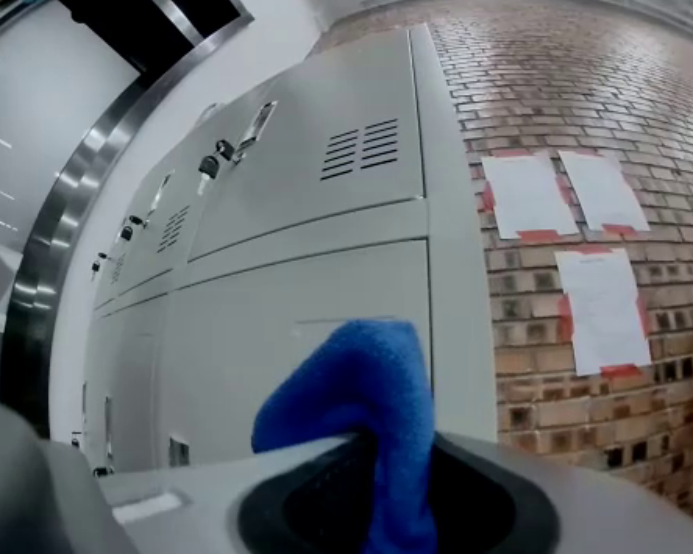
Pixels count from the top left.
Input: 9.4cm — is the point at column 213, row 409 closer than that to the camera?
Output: No.
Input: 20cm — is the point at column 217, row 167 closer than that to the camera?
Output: No.
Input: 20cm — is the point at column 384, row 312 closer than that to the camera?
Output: Yes.
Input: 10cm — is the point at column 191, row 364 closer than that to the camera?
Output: No.
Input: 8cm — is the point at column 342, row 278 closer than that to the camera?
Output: No.
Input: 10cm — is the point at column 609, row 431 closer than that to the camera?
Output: No.
